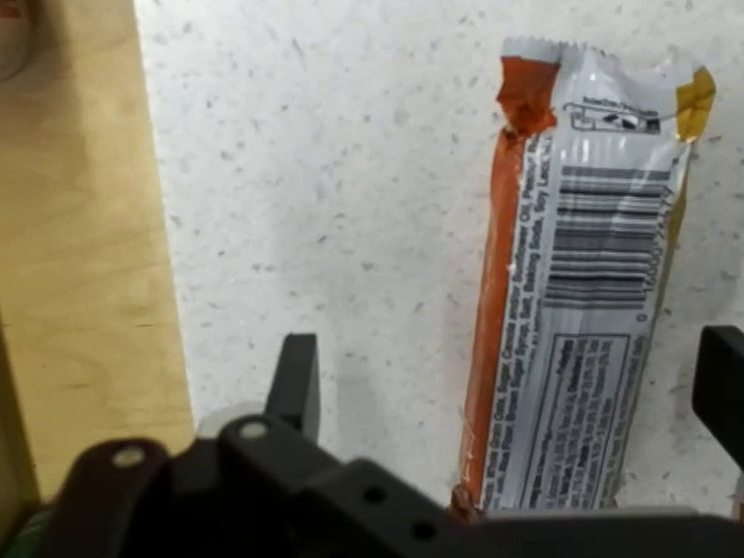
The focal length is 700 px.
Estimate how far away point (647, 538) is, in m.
0.090
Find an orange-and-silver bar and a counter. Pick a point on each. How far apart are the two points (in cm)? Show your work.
Orange-and-silver bar: at (571, 325), depth ≈ 15.8 cm
Counter: at (310, 152), depth ≈ 17.3 cm
Gap across the image ≈ 7.3 cm
Depth gap = 17.3 - 15.8 = 1.5 cm
Distance = sqrt(gap across the image^2 + depth gap^2) = sqrt(7.3^2 + 1.5^2) = 7.5 cm
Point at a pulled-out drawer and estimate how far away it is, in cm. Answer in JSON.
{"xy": [68, 257], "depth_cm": 34.7}
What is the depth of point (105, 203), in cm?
33.7
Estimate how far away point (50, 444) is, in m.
0.384
